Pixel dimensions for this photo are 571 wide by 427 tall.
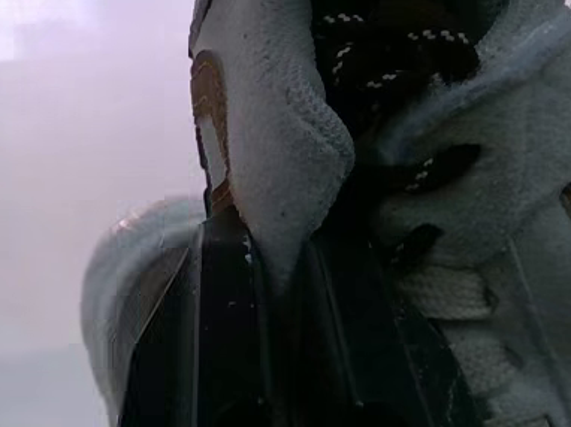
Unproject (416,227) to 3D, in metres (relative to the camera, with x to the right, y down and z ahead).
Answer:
(0.018, 0.002, 0.084)

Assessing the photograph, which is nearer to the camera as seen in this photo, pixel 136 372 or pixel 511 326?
pixel 136 372

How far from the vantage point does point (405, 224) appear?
3.30 inches

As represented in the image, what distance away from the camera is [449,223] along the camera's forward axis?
84 millimetres

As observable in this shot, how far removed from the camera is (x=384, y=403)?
0.063 metres

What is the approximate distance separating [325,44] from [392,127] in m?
0.015

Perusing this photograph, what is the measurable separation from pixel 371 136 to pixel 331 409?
0.118ft

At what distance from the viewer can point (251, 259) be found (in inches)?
2.98

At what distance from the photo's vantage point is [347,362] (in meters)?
0.066

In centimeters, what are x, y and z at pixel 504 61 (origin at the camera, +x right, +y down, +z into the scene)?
(2.8, -2.0, 7.8)

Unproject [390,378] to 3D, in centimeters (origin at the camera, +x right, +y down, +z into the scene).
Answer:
(1.1, 1.7, 6.5)

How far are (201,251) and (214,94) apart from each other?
0.025m

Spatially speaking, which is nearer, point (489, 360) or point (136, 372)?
point (136, 372)

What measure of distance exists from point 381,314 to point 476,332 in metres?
0.024

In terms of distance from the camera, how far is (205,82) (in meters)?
0.089

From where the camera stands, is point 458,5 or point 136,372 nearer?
point 136,372

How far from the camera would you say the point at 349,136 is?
75mm

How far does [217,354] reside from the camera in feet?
0.211

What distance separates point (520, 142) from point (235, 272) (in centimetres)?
4.1

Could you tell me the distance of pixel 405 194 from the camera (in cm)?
8.3

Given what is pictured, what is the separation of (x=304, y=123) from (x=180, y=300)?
26mm
